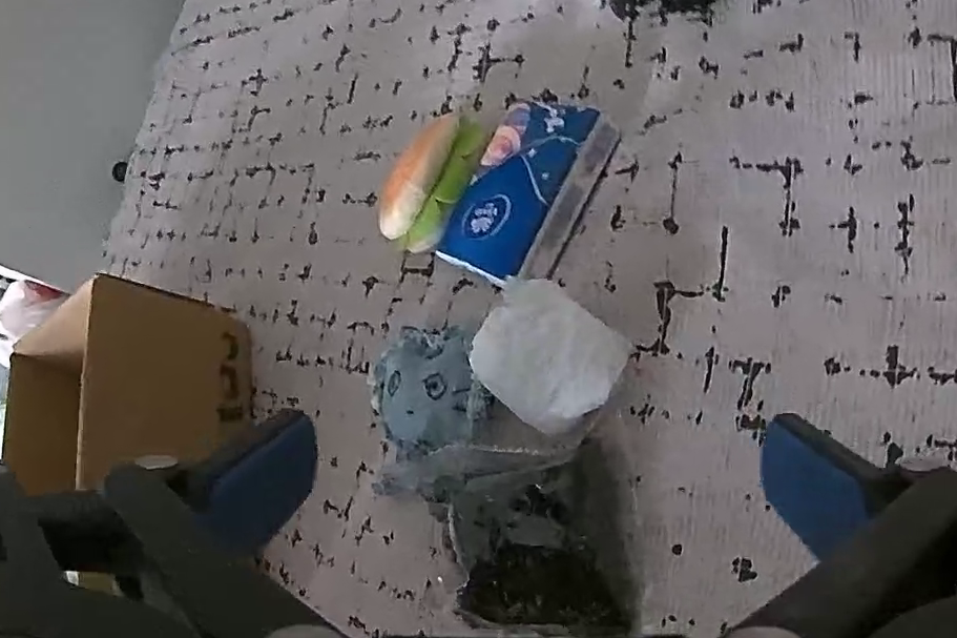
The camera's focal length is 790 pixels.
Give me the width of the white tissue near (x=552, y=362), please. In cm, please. Approx. 4.5 centimetres.
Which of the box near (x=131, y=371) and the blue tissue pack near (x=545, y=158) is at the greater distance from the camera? The box.
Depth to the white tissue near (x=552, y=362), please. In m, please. Approx. 0.237 metres.
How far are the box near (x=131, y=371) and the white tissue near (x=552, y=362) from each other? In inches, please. Approx. 8.5 inches.
